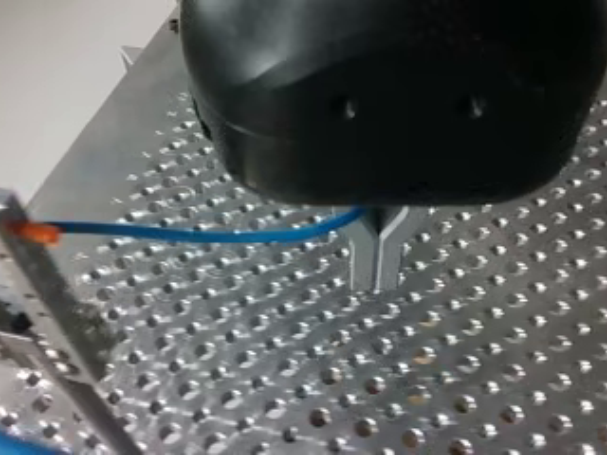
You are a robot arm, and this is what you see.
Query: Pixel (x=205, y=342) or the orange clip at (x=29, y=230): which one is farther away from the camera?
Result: pixel (x=205, y=342)
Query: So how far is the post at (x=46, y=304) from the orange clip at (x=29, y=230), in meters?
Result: 0.021 m
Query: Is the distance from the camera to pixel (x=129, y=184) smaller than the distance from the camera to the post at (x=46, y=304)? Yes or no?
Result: no
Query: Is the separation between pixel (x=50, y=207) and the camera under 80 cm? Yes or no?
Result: yes
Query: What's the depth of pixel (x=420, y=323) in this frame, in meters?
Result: 0.275 m
